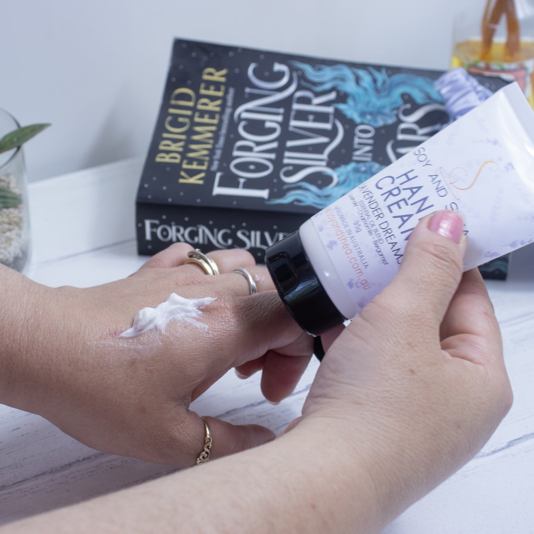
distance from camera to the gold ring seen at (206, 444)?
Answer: About 35.5 centimeters
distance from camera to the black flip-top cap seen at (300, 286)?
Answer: About 33.5 centimeters
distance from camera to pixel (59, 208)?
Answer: About 52.2 centimeters
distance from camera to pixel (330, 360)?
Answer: About 31.3 centimeters
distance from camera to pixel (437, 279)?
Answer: About 30.7 centimeters
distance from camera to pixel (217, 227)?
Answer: About 46.3 centimeters
